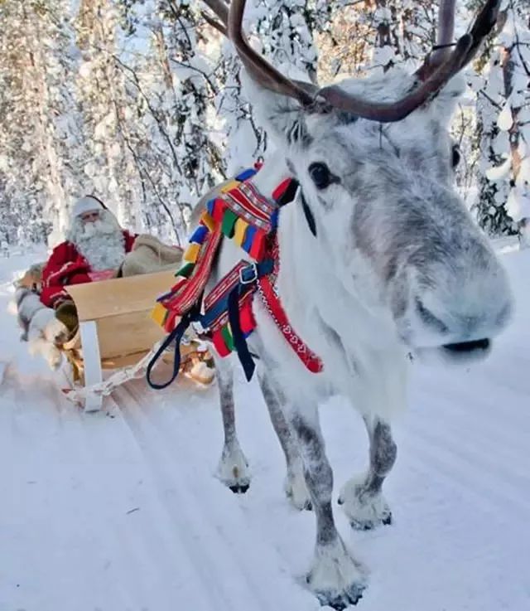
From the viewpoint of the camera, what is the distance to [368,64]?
34.1 feet

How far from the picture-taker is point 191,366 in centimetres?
551

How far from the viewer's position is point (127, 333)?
534 centimetres

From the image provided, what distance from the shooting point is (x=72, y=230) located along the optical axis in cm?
677

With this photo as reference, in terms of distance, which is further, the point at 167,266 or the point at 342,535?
the point at 167,266

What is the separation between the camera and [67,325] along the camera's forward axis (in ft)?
17.4

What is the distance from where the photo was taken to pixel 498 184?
14.4 metres

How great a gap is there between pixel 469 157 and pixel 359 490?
2921cm

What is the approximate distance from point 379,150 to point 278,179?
1.08m

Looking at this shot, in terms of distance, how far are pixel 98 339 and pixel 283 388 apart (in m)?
2.89

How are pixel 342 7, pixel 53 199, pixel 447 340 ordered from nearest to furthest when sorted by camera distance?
pixel 447 340 → pixel 342 7 → pixel 53 199

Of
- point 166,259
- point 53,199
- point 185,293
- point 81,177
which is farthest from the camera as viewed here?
point 81,177

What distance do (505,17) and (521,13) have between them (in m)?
0.91

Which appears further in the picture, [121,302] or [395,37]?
[395,37]

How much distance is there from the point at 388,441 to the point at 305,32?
207 inches

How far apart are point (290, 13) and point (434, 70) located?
5.52 metres

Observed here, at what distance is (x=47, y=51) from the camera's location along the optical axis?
70.2 feet

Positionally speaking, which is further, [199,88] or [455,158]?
[199,88]

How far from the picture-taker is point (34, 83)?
824 inches

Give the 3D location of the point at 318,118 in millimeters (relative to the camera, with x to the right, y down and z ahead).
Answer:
(160, -562, 1837)

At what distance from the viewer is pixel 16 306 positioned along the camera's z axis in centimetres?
623

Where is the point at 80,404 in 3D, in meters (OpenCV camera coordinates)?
(-1.57, 0.85, 5.22)

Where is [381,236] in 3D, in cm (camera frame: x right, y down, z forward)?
(31, -18, 162)
